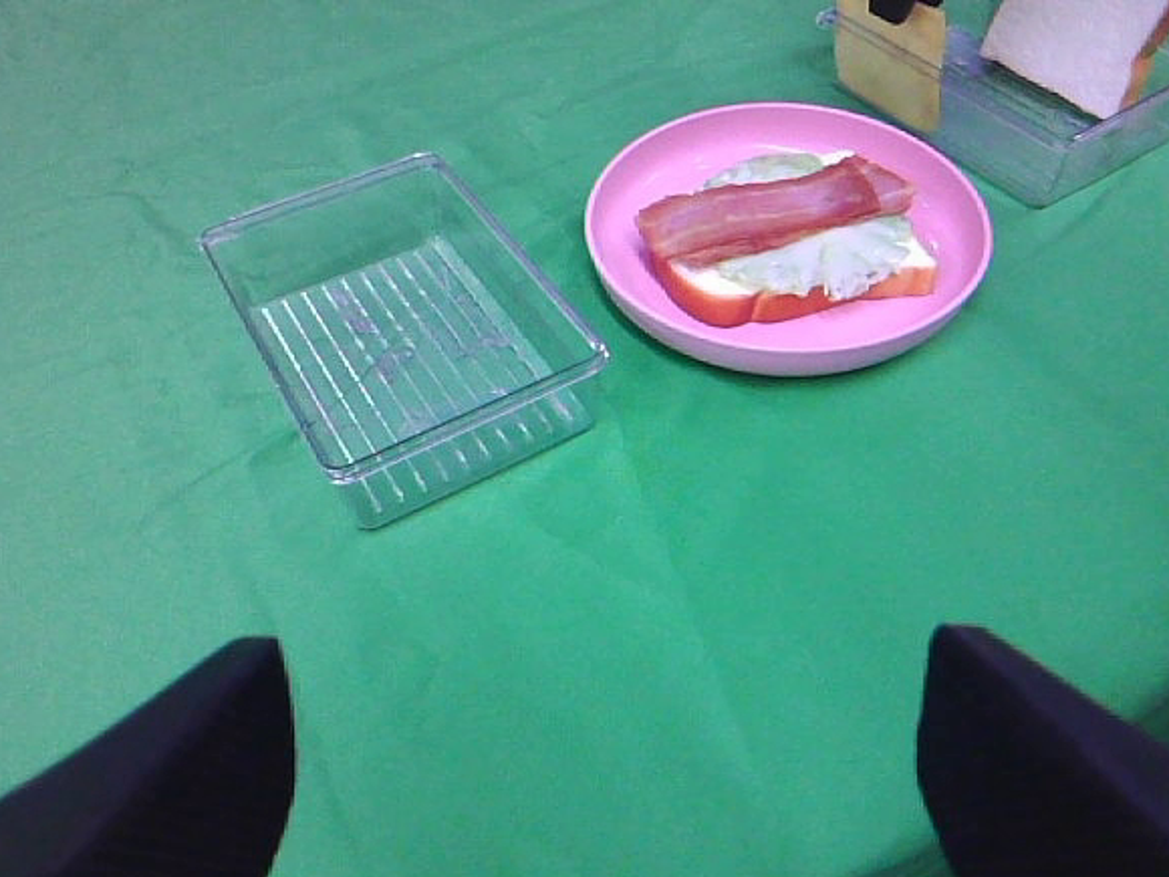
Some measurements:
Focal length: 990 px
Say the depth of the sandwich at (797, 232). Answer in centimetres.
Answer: Its depth is about 51.8 cm.
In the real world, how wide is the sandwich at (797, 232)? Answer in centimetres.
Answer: It measures about 13.8 cm.
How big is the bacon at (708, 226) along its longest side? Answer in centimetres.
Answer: I'd put the bacon at (708, 226) at 14.9 cm.
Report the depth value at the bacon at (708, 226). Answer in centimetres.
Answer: Its depth is about 51.7 cm.
